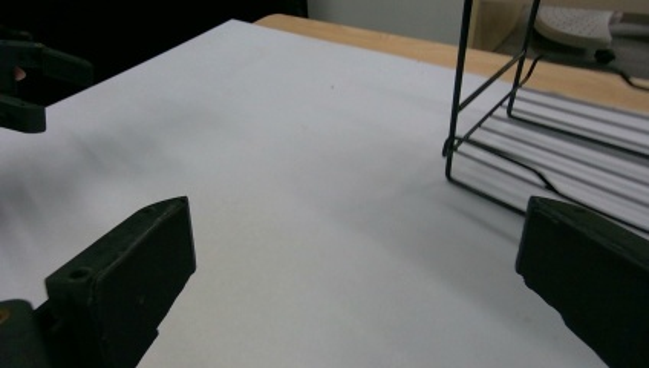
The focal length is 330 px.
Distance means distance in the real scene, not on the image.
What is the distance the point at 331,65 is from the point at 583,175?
1.016ft

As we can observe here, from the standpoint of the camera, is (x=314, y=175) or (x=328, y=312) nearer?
(x=328, y=312)

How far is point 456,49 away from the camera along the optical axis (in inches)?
18.32

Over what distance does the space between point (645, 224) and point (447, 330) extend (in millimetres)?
153

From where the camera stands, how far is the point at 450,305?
0.656 feet

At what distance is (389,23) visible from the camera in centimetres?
155.4

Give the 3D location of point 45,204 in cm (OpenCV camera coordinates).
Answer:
(-27.8, 2.1, 32.9)

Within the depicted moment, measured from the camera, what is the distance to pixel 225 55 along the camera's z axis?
20.71 inches

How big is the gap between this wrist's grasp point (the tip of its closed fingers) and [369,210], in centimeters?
15.2

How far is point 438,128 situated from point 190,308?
0.261 metres

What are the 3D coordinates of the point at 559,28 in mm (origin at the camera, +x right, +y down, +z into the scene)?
(1038, -684, 1454)

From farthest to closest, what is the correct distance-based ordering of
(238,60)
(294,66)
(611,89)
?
(238,60) > (294,66) > (611,89)

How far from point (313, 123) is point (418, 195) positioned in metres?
0.147

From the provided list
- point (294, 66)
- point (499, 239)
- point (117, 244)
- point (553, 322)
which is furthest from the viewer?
point (294, 66)

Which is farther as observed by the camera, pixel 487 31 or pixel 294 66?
pixel 487 31

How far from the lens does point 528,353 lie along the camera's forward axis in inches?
6.95

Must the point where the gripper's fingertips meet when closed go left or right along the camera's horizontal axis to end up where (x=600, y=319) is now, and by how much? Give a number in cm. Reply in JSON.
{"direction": "right", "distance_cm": 4.9}

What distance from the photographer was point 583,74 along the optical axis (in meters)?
0.375

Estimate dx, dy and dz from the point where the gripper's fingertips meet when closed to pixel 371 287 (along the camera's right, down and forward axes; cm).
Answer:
(2.2, 6.1, 10.4)

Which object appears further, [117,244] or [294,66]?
[294,66]

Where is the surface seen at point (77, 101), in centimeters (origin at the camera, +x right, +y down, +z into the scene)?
(-36.5, -12.1, 48.9)

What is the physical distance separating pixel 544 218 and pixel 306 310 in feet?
0.539

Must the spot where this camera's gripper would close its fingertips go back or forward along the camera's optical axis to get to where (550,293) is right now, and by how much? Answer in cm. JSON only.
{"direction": "back", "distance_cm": 3.3}

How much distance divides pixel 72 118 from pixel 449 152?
0.488m

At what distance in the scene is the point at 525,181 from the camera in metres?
0.258

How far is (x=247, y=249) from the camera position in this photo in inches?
9.96

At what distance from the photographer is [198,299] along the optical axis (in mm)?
230
